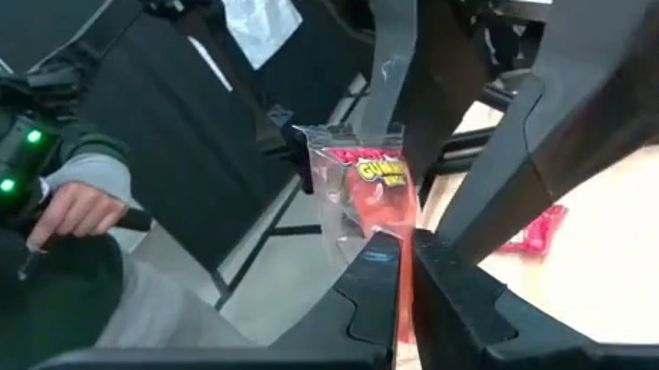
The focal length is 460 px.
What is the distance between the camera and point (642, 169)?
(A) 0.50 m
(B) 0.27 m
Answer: A
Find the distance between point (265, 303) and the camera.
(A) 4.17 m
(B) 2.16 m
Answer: B
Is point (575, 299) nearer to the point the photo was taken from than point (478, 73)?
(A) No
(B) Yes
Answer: A
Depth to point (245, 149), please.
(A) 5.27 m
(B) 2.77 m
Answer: B
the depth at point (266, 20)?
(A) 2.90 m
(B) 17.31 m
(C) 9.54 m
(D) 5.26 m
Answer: A
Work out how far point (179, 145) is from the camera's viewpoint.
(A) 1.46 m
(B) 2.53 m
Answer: B
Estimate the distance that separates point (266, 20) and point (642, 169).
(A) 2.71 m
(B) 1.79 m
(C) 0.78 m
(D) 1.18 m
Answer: A
